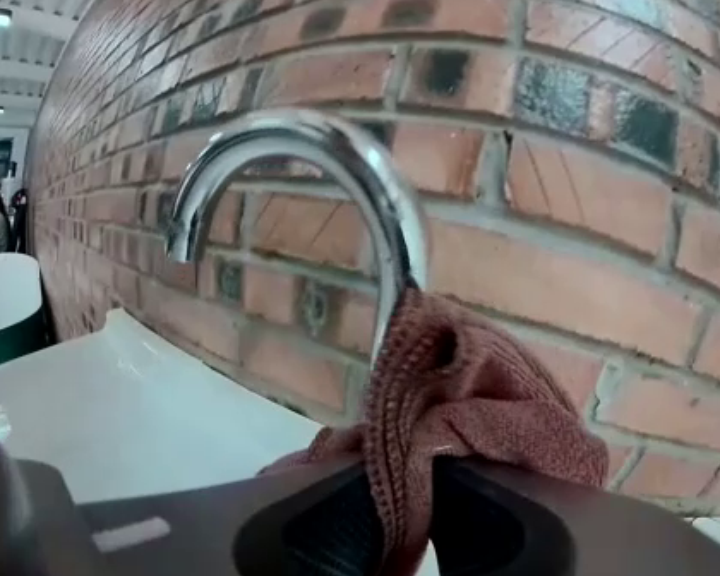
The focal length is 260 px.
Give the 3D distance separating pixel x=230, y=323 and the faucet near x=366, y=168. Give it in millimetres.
The distance is about 227 mm.
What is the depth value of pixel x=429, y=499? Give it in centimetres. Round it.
The depth is 7 cm.
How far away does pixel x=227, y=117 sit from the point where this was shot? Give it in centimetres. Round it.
Estimated at 23 cm.
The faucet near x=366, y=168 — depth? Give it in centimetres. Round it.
9 cm or so.
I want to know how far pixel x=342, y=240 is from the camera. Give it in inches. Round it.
It's about 8 in away.
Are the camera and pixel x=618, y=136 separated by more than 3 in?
yes
